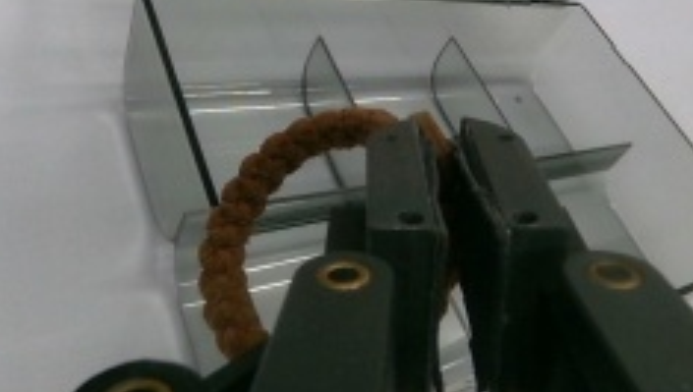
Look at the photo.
Of point [691, 45] and point [434, 63], the more distant from the viewpoint is point [691, 45].
Of point [505, 69] and point [352, 28], the more distant from the viewpoint is point [505, 69].
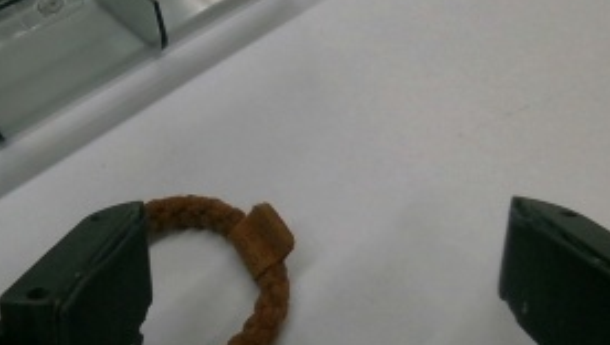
Of point [222, 323] and point [330, 124], the more distant from the viewpoint is point [330, 124].
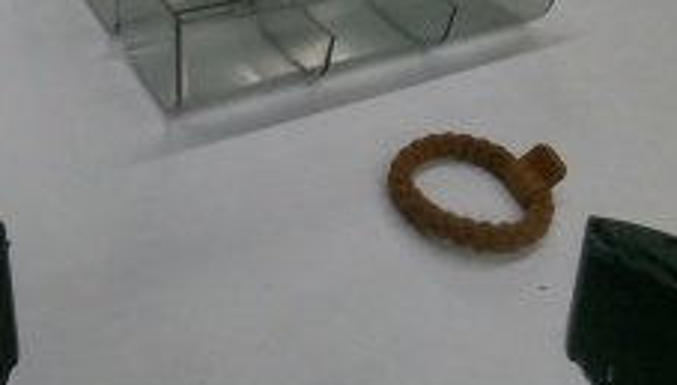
Of point [416, 120] and point [439, 329], the more distant from the viewpoint is point [416, 120].
